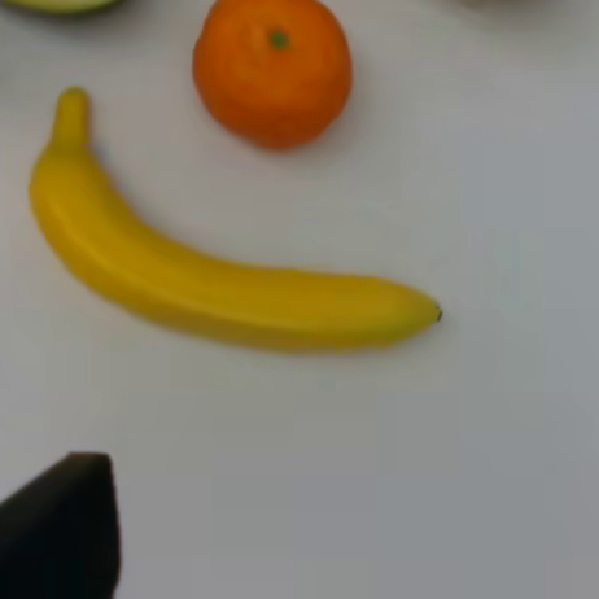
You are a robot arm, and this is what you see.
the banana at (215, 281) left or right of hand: left
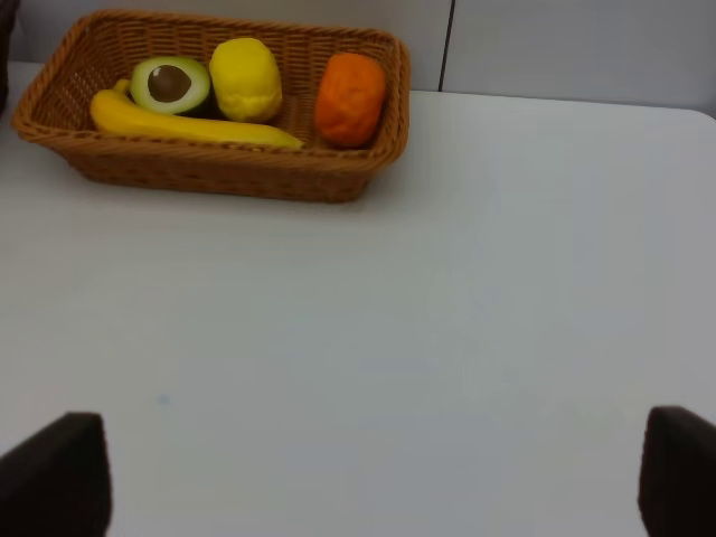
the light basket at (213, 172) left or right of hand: left
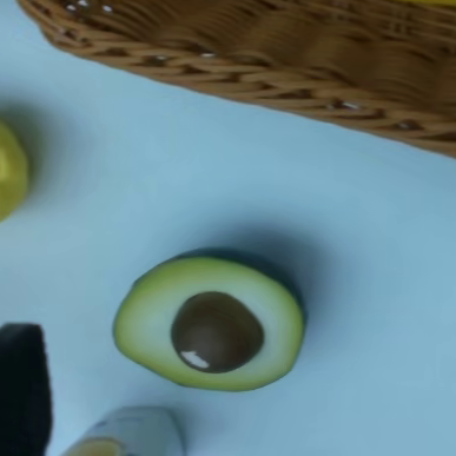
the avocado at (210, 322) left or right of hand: left
